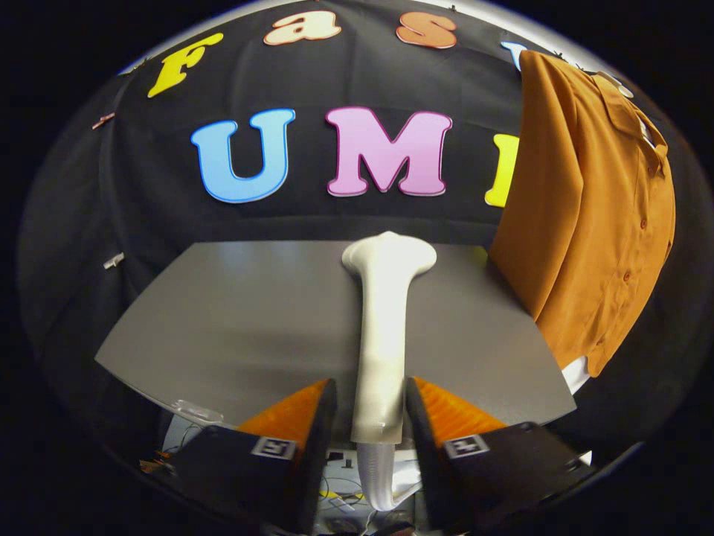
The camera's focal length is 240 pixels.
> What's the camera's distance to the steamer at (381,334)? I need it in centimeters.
About 18 centimetres.
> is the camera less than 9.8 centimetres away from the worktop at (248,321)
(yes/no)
No.
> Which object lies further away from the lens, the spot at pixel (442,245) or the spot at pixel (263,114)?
The spot at pixel (263,114).
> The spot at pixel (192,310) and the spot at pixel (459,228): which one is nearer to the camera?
The spot at pixel (192,310).
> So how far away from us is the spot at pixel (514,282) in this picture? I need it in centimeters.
About 27 centimetres.
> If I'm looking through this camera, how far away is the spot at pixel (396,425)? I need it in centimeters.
About 12 centimetres.
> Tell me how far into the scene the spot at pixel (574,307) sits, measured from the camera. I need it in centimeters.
About 21 centimetres.
